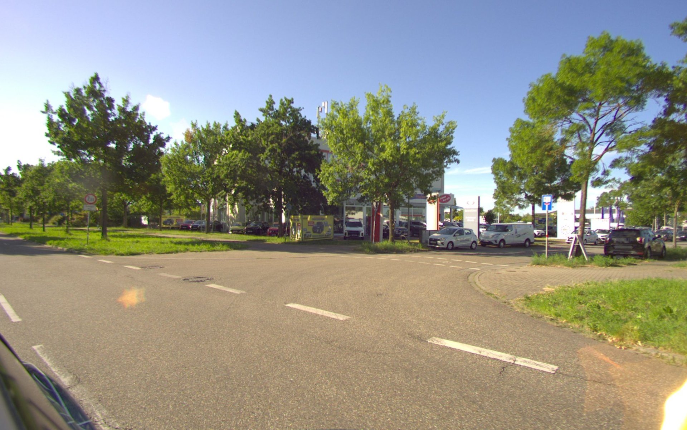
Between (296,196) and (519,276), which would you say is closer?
(519,276)

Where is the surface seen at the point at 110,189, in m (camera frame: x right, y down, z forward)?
(-15.51, -1.64, 24.26)

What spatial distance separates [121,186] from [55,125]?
5.24 metres

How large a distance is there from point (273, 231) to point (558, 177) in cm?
2629

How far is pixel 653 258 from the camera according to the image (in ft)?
57.2

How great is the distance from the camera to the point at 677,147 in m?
14.1

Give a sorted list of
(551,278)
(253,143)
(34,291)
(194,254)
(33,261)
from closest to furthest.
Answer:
(34,291) → (551,278) → (33,261) → (194,254) → (253,143)

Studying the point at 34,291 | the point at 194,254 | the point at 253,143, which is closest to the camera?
the point at 34,291

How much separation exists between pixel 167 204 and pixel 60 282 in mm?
36805

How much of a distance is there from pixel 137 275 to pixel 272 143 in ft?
54.4

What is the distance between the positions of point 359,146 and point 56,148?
64.2 ft

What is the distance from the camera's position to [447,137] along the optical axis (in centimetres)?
2242

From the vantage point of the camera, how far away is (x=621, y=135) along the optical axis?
1208 cm

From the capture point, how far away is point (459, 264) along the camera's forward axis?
15.4 m

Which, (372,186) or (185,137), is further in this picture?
(185,137)

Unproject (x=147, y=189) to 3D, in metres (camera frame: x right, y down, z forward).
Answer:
(-13.48, -1.70, 25.23)

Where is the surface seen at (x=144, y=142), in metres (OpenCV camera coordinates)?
(-14.53, -5.15, 26.76)

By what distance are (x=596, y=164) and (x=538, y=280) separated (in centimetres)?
518

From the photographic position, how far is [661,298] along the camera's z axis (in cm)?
686

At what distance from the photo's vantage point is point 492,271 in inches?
518

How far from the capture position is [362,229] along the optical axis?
109 ft

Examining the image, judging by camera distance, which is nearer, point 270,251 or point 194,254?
point 194,254

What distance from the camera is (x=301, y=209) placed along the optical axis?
27009 millimetres
